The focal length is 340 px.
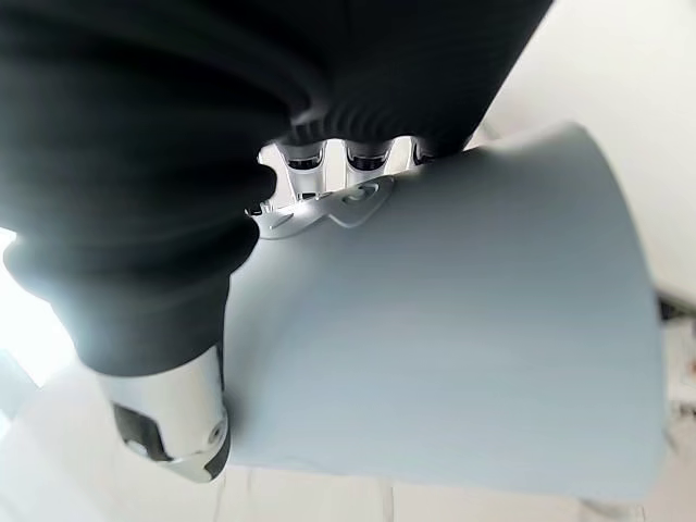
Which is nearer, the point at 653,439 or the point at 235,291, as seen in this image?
the point at 653,439

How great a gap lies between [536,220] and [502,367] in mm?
34

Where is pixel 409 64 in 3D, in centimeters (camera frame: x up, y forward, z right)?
(4.0, 6.5, 1.5)

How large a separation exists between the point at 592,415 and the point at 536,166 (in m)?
0.06

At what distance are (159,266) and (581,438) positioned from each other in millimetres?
93

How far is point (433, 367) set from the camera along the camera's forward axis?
0.08 metres

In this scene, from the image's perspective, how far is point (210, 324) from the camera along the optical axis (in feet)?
0.25

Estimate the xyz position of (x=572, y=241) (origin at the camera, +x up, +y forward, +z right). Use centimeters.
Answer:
(0.8, 7.3, 5.1)

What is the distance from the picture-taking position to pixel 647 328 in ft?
0.22

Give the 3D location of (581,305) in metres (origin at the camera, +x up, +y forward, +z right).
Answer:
(-0.006, 0.072, 0.053)

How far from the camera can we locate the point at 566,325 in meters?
0.07

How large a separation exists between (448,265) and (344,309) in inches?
1.12

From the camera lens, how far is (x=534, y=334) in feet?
0.25

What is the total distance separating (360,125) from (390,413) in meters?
0.07

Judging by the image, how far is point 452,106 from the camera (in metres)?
0.08

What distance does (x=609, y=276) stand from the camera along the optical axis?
7.0cm

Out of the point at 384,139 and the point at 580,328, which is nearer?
the point at 580,328

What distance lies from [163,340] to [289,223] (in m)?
0.05

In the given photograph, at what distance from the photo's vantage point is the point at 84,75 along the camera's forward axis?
0.04m

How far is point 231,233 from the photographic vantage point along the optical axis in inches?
2.74

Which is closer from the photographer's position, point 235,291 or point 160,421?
point 160,421
